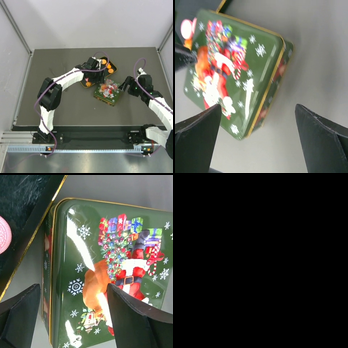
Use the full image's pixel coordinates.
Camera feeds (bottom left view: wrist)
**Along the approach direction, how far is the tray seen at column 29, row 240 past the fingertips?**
4.0 cm.

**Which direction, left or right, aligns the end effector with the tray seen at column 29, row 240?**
Left.

